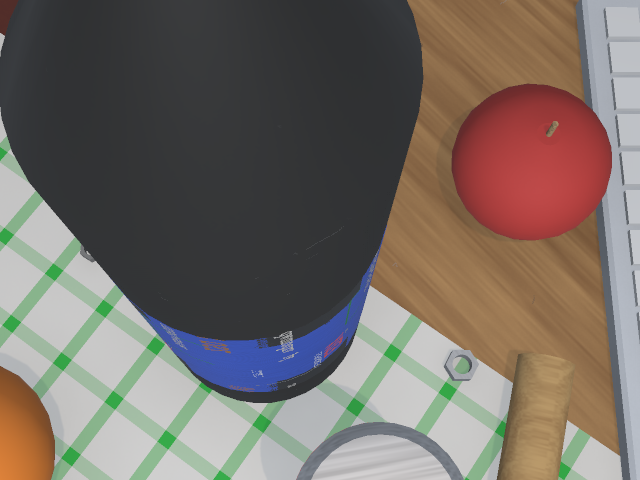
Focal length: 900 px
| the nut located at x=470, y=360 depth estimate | 39.8 centimetres |
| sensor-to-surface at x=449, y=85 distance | 44.5 centimetres |
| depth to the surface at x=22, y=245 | 41.6 centimetres |
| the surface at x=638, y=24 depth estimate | 43.7 centimetres |
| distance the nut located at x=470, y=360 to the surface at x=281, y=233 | 24.5 centimetres |
